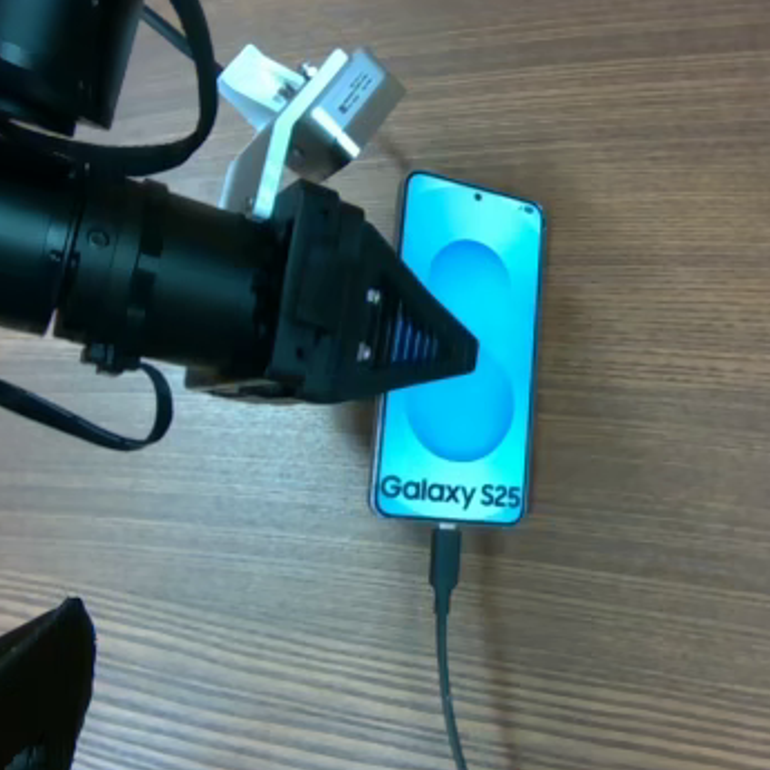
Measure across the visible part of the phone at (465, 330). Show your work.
True size: about 13.4 cm
Endpoints: (447, 520), (479, 186)
Apparent size = sqrt((479 - 447)^2 + (520 - 186)^2) = 336 px
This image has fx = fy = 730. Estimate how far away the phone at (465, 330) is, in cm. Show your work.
Depth = focal length * true size / apparent size = 730 * 13.4 / 336 = 29.1 cm
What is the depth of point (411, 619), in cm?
32.2
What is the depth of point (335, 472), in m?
0.34
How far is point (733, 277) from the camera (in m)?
0.31
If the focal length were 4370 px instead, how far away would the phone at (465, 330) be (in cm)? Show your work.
Depth = focal length * true size / apparent size = 4370 * 13.4 / 336 = 174.3 cm
